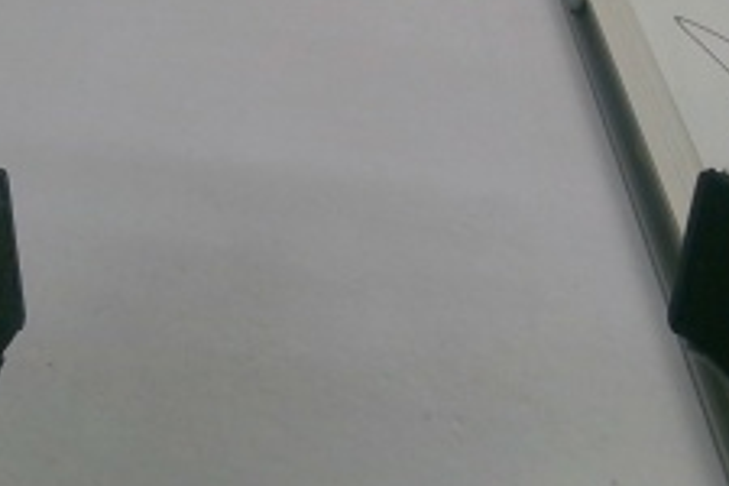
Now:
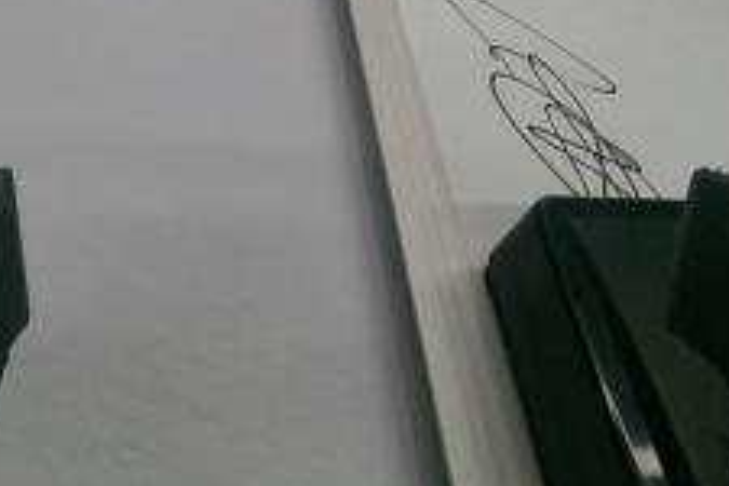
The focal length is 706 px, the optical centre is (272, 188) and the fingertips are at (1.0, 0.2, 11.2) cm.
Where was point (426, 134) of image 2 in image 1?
[692, 158]
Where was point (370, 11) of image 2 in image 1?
[622, 42]
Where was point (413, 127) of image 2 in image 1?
[682, 152]
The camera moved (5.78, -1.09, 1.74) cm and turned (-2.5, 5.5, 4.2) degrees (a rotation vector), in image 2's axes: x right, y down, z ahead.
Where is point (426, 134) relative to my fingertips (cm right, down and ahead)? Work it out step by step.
Same point in image 1: (692, 158)
Lens distortion: small
Corrected for the turn = (692, 158) rotated by (2.5, -5.5, -4.2) degrees = (602, 102)
Shift in x = 602 − 426 = 176 px
Pixels from centre = 602 − 272 = 330 px
Depth = (focal length × move right − pixels from centre × move ahead) / shift = (706 × 5.78 − 330 × 1.74) / 176 = (4080.68 − 574.2) / 176 = 3506.48 / 176 = 19.9 cm
Right of the camera = (x − centre x) × depth / focal length = (426 − 272) × 19.9 / 706 = 4.3 cm
Down from the camera = (y − centre y) × depth / focal length = (134 − 188) × 19.9 / 706 = -1.5 cm
From the fingertips = (right, down, depth) − fingertips = (4.3, -1.5, 19.9) − (1.0, 0.2, 11.2) = (3.3, -1.7, 8.7) cm
Between the fingers? no
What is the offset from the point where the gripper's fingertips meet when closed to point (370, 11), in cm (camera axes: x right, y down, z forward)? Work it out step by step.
Same point in image 1: (622, 42)
Lens distortion: small
Corrected for the turn = (622, 42) rotated by (2.5, -5.5, -4.2) degrees = (532, -6)
Shift in x = 532 − 370 = 162 px
Pixels from centre = 532 − 272 = 260 px
Depth = (focal length × move right − pixels from centre × move ahead) / shift = (706 × 5.78 − 260 × 1.74) / 162 = (4080.68 − 452.4) / 162 = 3628.28 / 162 = 22.4 cm
Right of the camera = (x − centre x) × depth / focal length = (370 − 272) × 22.4 / 706 = 3.1 cm
Down from the camera = (y − centre y) × depth / focal length = (11 − 188) × 22.4 / 706 = -5.6 cm
From the fingertips = (right, down, depth) − fingertips = (3.1, -5.6, 22.4) − (1.0, 0.2, 11.2) = (2.1, -5.8, 11.2) cm
Between the fingers? no
